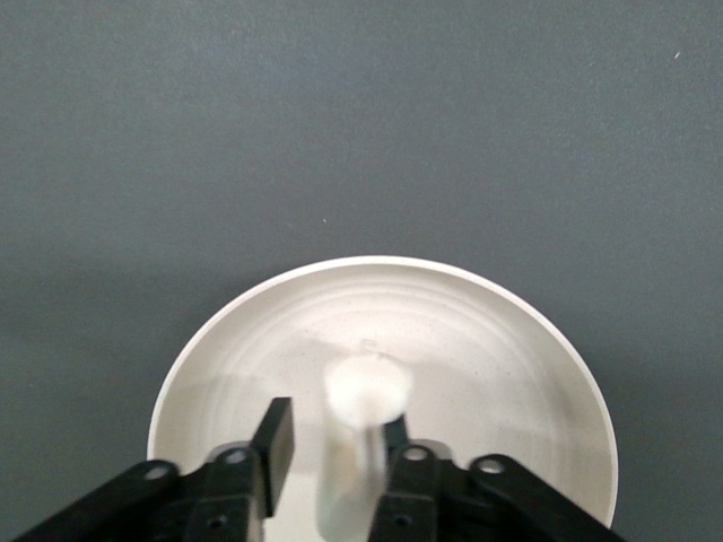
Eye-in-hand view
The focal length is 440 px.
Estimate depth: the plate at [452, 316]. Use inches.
7.2 inches
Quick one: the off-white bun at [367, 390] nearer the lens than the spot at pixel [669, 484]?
yes
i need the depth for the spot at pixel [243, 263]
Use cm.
19.4 centimetres
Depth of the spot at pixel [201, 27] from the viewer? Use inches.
6.9 inches
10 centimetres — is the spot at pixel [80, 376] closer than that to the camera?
no
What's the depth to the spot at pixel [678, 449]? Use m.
0.198 metres
